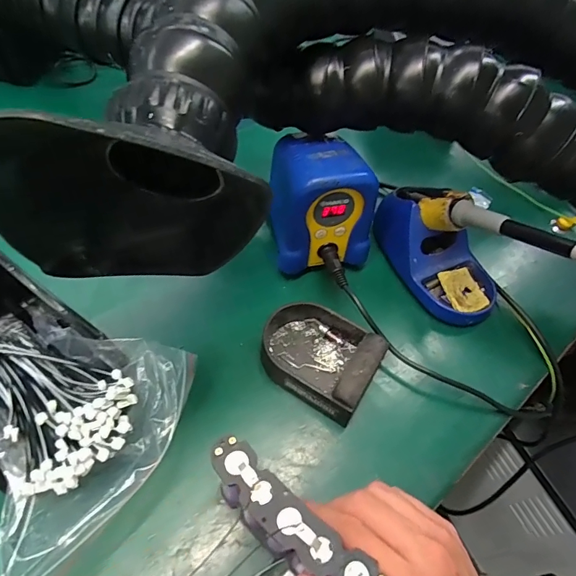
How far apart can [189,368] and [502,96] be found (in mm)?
329

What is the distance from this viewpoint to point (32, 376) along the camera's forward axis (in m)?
0.31

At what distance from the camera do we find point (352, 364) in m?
0.33

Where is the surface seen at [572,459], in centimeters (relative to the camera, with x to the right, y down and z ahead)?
(49.3, 29.7, 72.1)

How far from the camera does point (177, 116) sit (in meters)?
0.22

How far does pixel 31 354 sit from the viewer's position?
1.077 feet

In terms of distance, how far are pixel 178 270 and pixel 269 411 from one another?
137 millimetres

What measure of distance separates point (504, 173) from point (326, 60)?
19.0cm

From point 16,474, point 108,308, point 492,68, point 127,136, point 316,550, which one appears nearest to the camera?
point 127,136

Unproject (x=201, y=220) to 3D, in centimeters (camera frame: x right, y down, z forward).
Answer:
(-5.9, -4.6, 28.7)

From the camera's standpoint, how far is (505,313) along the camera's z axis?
424 millimetres

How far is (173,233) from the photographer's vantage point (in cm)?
29.4

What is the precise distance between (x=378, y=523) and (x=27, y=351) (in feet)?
0.95

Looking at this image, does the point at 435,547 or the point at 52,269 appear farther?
the point at 52,269

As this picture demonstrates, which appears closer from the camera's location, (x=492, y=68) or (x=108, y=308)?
(x=492, y=68)

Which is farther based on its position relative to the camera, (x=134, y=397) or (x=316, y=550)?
(x=134, y=397)

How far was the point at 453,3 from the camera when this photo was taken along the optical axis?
14.07 inches

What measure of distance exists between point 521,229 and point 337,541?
26.3 centimetres

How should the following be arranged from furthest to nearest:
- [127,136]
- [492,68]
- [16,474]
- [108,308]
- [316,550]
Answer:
[108,308], [492,68], [16,474], [316,550], [127,136]

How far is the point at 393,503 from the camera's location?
268mm

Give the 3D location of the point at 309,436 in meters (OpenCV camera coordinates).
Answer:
(0.018, 0.119, 0.335)

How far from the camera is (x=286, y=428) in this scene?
1.105 ft

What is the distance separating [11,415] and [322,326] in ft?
0.80
